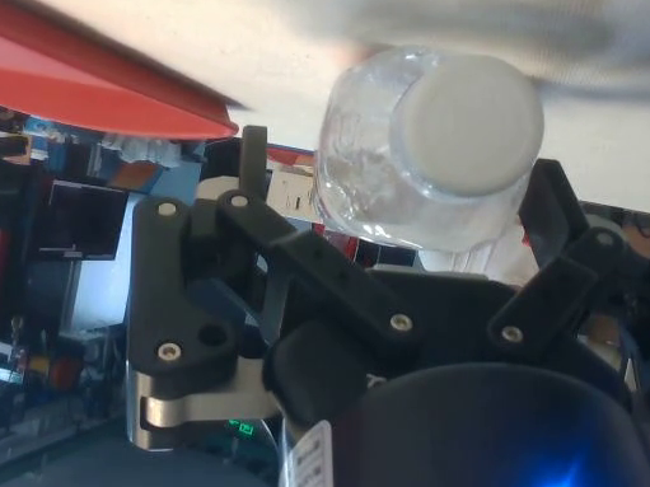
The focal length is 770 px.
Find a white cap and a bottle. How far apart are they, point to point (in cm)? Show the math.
White cap: at (471, 118), depth ~ 17.1 cm
Bottle: at (430, 139), depth ~ 17.4 cm
Offset across the image ~ 0.9 cm
Depth offset = 17.4 - 17.1 = 0.3 cm
Distance = sqrt(offset across the image**2 + depth offset**2) = sqrt(0.9**2 + 0.3**2) = 0.9 cm
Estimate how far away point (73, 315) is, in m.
4.901
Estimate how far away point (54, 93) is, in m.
0.543
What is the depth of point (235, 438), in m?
4.888
